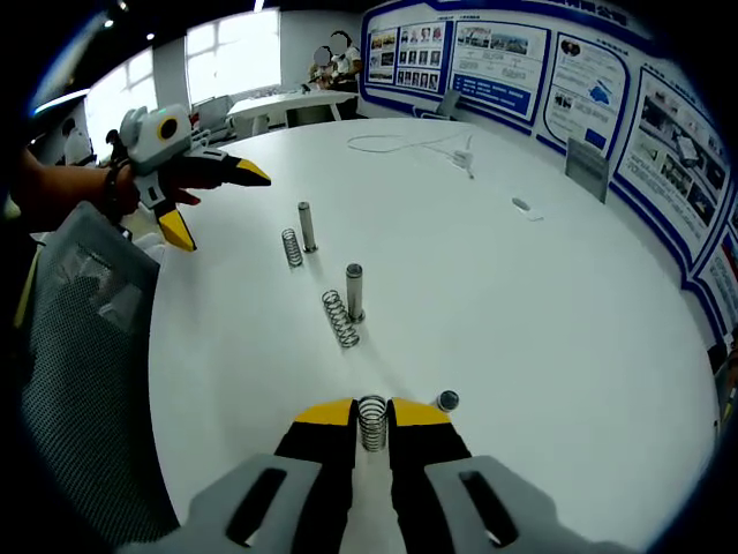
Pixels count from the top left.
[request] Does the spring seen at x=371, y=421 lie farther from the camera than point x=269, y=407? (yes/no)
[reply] no
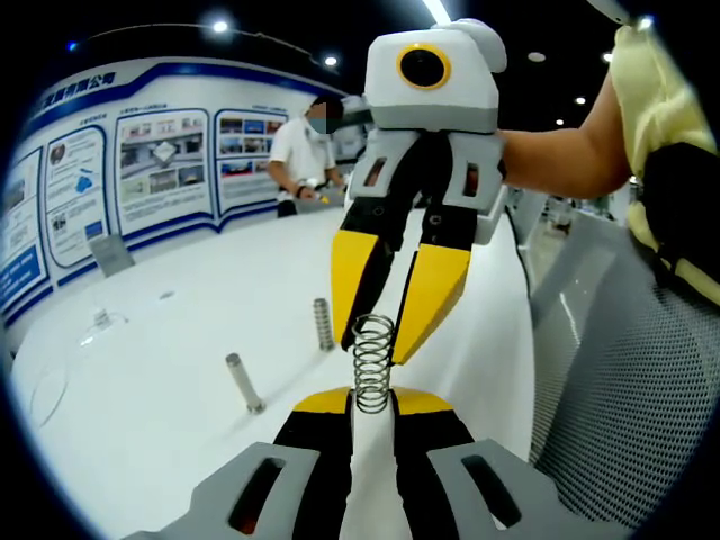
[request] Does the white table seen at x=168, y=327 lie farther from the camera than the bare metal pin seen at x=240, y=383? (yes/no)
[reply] yes
